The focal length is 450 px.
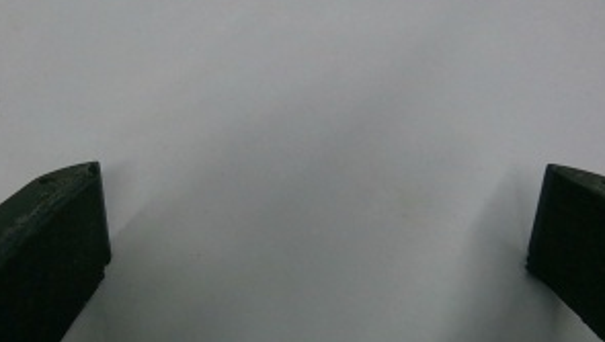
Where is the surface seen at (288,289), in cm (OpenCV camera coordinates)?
(-0.3, 2.6, 10.0)

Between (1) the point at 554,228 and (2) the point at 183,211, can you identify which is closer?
(1) the point at 554,228

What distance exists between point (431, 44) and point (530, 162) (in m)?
0.042

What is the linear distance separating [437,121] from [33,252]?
0.096 m

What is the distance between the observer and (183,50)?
124mm

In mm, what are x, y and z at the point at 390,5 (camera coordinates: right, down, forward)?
(26, -50, 134)

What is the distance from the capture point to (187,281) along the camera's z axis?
0.324 ft

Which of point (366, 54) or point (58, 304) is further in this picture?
point (366, 54)

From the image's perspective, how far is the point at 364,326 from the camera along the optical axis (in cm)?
9.7

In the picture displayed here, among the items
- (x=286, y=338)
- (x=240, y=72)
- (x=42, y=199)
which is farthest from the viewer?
(x=240, y=72)

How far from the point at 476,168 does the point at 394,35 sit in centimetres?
4.5

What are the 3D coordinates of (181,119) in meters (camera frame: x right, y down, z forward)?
(-0.032, -0.013, 0.115)

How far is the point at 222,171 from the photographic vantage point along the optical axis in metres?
0.110

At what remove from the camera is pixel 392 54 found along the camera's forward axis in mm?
126

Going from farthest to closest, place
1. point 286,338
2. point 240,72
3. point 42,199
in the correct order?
point 240,72
point 286,338
point 42,199

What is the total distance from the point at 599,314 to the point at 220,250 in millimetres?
72

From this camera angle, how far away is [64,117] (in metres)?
0.113

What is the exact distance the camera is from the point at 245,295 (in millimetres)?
98

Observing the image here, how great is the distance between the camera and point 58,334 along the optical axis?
7.0 centimetres

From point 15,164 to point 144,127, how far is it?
33 millimetres

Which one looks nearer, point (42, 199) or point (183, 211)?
point (42, 199)

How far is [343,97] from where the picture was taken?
0.120 meters
